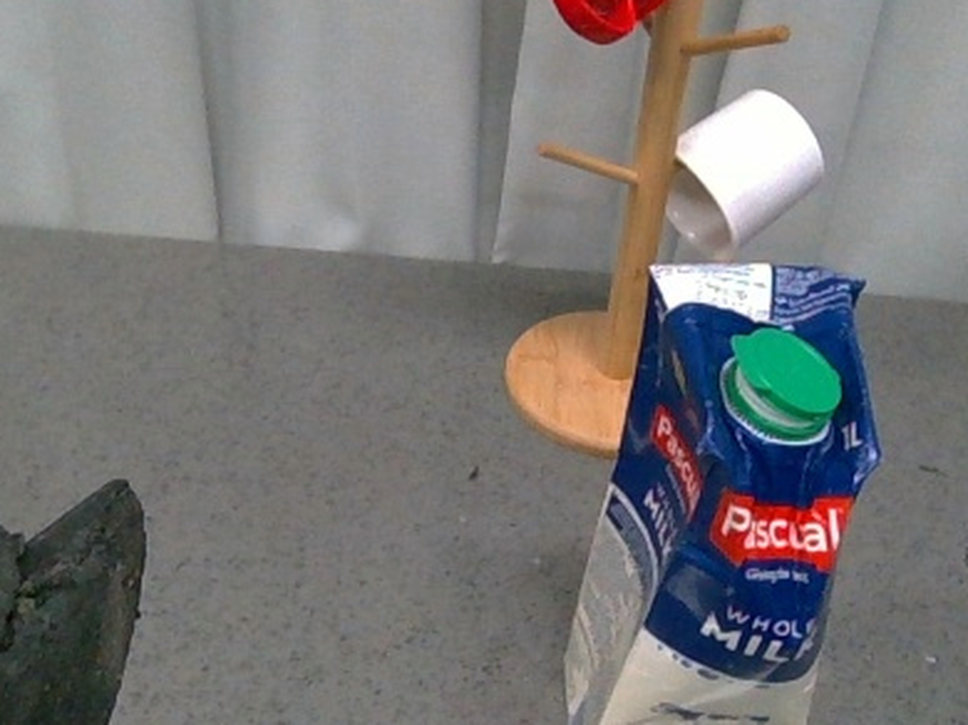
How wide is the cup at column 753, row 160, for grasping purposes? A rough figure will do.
6 cm
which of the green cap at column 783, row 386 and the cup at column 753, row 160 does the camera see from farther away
the cup
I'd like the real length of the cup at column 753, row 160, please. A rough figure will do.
9 cm
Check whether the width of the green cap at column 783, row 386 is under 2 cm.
no
